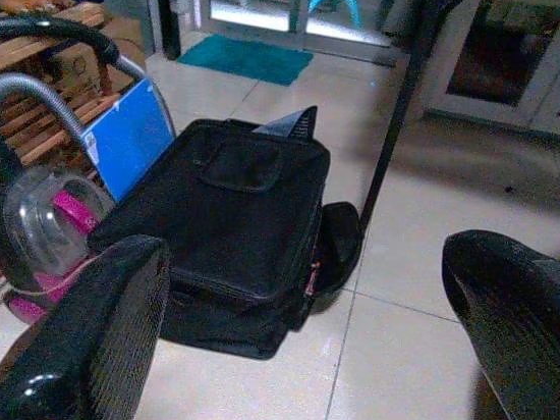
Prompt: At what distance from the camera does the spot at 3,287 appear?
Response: about 858 mm

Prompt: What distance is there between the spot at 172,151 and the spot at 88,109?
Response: about 214 mm

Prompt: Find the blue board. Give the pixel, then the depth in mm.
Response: 127,137, 917 mm

